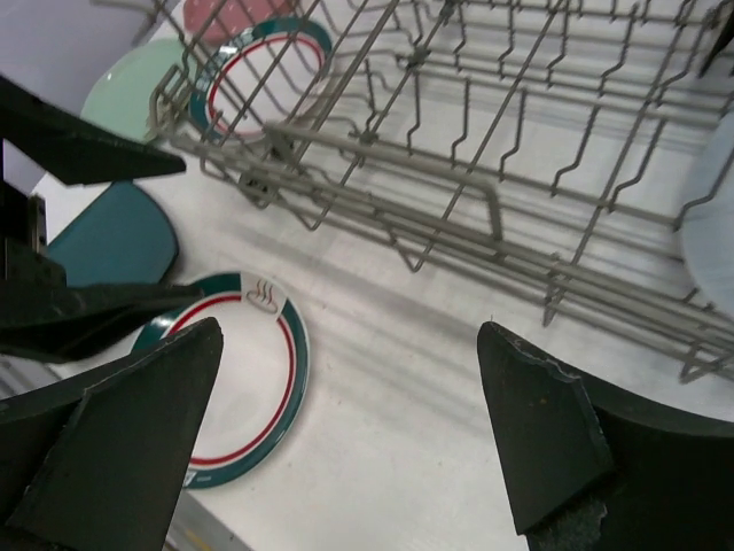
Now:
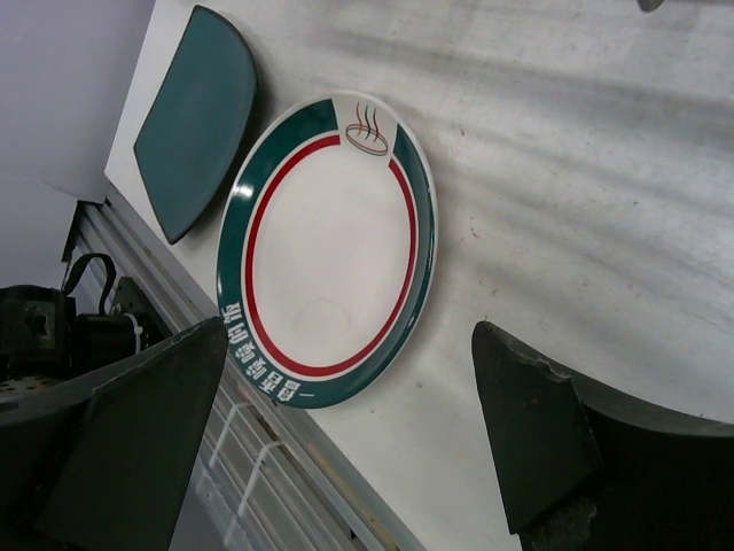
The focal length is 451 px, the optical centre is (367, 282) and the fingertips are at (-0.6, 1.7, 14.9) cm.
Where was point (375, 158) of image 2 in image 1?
[267, 315]
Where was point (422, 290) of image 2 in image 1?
[298, 399]
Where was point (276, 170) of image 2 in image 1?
[188, 310]
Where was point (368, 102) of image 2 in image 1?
[267, 280]
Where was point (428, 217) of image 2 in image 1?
[304, 355]
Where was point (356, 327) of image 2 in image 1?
[243, 429]
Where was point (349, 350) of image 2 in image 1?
[238, 444]
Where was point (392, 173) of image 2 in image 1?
[279, 326]
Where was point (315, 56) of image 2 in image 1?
[223, 238]
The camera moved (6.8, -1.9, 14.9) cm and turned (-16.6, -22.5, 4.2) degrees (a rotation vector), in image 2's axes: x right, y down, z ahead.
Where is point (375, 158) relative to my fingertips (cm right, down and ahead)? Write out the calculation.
Match in image 1: (267, 315)
Lens distortion: small
With the camera's turn undone = (267, 315) rotated by (16.6, 22.5, -4.2) degrees = (445, 182)
Disparity in x = 445 − 375 = 70 px
Pixels from centre = 445 − 367 = 78 px
Depth = (focal length × move right − pixels from centre × move ahead) ÷ disparity = (451 × 6.8 − 78 × 14.9) ÷ 70 = (3066.8 − 1162.2) ÷ 70 = 1904.6 ÷ 70 = 27.2 cm
Right of the camera = (x − centre x) × depth ÷ focal length = (375 − 367) × 27.2 ÷ 451 = 0.5 cm
Down from the camera = (y − centre y) × depth ÷ focal length = (158 − 282) × 27.2 ÷ 451 = -7.5 cm
From the fingertips = (right, down, depth) − fingertips = (0.5, -7.5, 27.2) − (-0.6, 1.7, 14.9) = (1.1, -9.2, 12.3) cm
Between the fingers? no
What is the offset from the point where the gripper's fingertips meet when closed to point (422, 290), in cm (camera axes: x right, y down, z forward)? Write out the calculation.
Match in image 1: (298, 399)
Lens distortion: small
With the camera's turn undone = (298, 399) rotated by (16.6, 22.5, -4.2) degrees = (482, 263)
Disparity in x = 482 − 422 = 60 px
Pixels from centre = 482 − 367 = 115 px
Depth = (focal length × move right − pixels from centre × move ahead) ÷ disparity = (451 × 6.8 − 115 × 14.9) ÷ 60 = (3066.8 − 1713.5) ÷ 60 = 1353.3 ÷ 60 = 22.6 cm
Right of the camera = (x − centre x) × depth ÷ focal length = (422 − 367) × 22.6 ÷ 451 = 2.8 cm
Down from the camera = (y − centre y) × depth ÷ focal length = (290 − 282) × 22.6 ÷ 451 = 0.4 cm
From the fingertips = (right, down, depth) − fingertips = (2.8, 0.4, 22.6) − (-0.6, 1.7, 14.9) = (3.4, -1.3, 7.7) cm
Between the fingers? no
